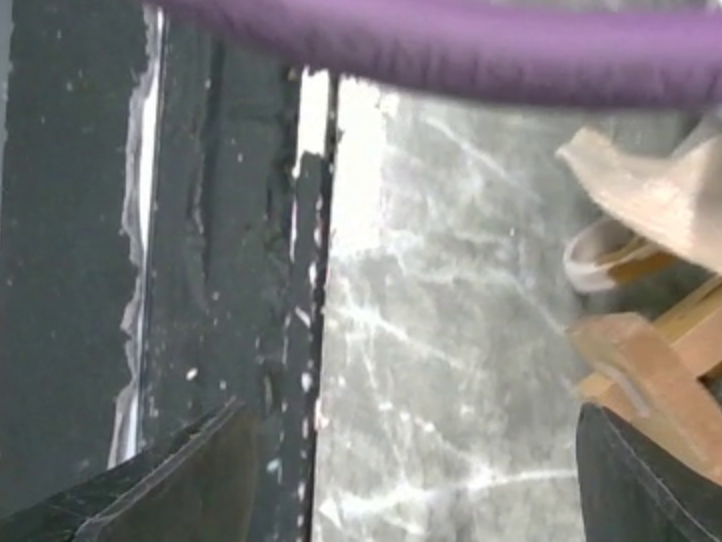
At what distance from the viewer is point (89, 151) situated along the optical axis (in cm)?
29.4

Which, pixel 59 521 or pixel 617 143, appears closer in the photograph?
pixel 59 521

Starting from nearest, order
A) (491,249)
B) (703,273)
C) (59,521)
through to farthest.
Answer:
(59,521), (703,273), (491,249)

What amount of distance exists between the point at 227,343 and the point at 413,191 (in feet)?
0.28

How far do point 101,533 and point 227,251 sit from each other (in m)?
0.20

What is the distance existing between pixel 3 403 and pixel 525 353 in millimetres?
188

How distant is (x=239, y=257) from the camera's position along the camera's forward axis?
28.5 centimetres

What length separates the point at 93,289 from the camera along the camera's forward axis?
29.0 centimetres

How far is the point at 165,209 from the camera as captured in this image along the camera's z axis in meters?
0.29

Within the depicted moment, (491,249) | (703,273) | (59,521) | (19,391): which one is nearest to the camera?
(59,521)

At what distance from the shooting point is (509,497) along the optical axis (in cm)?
26.4

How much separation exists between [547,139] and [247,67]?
0.358 feet

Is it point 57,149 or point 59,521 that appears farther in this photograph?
point 57,149

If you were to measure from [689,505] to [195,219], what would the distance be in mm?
226

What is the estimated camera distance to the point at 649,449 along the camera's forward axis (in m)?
0.11

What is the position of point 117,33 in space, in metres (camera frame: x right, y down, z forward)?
(-0.086, -0.084, 0.295)

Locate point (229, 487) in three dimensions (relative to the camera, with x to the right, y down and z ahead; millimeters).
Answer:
(-22, 36, 132)

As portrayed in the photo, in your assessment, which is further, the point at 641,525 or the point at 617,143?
the point at 617,143

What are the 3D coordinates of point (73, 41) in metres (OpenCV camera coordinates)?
(-0.102, -0.082, 0.298)

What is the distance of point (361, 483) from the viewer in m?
0.27

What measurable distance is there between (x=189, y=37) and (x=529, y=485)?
7.81 inches

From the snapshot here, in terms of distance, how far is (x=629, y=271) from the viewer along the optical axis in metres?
0.24

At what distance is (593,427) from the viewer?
0.14 m
